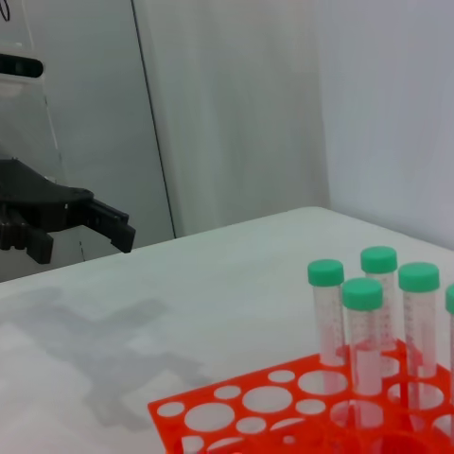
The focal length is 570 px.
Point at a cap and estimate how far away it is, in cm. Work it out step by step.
Position in the image: (324, 273)
Endpoints: (309, 274), (343, 271)
Span in the image = sqrt((343 - 309)^2 + (274 - 271)^2) = 34 px
Physical span ≈ 1.8 cm
Depth = focal length * physical span / span in the image = 570 * 1.8 / 34 = 30.2 cm
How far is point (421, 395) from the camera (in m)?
0.301
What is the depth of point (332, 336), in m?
0.319
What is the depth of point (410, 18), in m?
0.673
